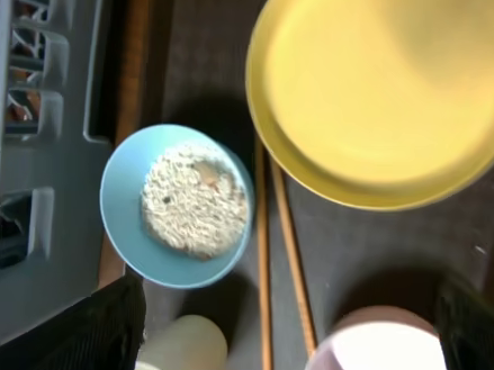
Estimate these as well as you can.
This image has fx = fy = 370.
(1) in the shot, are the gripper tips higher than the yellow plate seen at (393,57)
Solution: no
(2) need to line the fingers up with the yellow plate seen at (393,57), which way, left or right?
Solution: right
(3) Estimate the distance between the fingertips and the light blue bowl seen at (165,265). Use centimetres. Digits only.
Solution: 21.5
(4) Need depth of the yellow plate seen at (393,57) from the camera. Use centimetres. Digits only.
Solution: 25.8
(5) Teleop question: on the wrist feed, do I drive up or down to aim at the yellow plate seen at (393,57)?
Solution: up
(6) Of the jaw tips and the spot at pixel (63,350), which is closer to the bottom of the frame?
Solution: the spot at pixel (63,350)
